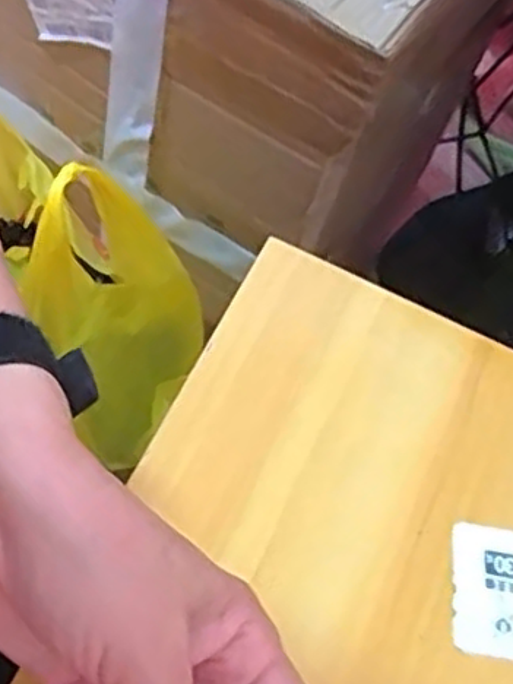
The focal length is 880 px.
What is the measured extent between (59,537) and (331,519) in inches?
5.77

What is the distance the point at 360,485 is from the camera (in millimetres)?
353

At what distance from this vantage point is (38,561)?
0.220 m

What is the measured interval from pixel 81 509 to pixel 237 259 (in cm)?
49.7

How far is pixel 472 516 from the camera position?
1.170ft

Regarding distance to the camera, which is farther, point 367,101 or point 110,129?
point 110,129

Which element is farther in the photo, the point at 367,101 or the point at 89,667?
the point at 367,101

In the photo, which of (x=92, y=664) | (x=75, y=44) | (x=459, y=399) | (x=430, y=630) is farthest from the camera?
(x=75, y=44)

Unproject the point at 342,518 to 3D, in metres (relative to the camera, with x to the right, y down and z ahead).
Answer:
(0.032, 0.069, 0.344)

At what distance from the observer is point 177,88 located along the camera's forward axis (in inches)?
24.82

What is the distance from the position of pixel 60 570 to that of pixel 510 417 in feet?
0.740

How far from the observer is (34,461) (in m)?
0.235

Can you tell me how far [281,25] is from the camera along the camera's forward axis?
21.30 inches

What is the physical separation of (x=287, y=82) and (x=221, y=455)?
307 mm

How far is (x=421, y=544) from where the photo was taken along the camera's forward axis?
13.62 inches

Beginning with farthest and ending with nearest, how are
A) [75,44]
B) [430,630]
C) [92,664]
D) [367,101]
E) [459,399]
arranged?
[75,44] → [367,101] → [459,399] → [430,630] → [92,664]

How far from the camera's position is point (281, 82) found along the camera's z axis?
0.574 m

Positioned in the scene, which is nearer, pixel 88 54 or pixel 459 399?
pixel 459 399

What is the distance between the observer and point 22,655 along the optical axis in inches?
9.65

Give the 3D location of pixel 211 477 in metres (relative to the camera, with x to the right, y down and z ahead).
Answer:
(-0.019, 0.054, 0.344)

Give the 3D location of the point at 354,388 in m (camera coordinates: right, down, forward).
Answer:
(0.040, 0.020, 0.375)

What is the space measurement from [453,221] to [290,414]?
1.279 feet

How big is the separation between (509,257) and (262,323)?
1.446ft
